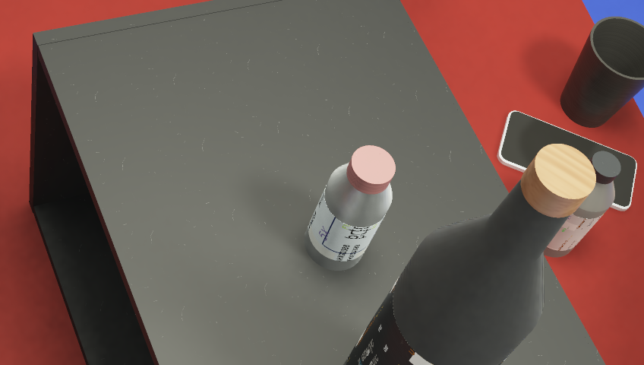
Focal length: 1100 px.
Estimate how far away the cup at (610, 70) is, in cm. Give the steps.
True size ≈ 13.0 cm
Edges: (585, 126), (634, 21)
Apparent size = √((634 - 585)² + (126 - 21)²) = 116 px
Distance from the camera = focal length × true size / apparent size = 1100 × 13.0 / 116 = 123.3 cm
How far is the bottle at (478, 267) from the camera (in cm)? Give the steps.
True size ≈ 7.3 cm
Edges: (427, 235), (542, 309)
Apparent size = √((542 - 427)² + (309 - 235)²) = 137 px
Distance from the camera = focal length × true size / apparent size = 1100 × 7.3 / 137 = 58.6 cm
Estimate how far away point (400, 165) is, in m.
0.863
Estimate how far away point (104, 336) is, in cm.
99.2
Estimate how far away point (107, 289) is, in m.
1.017
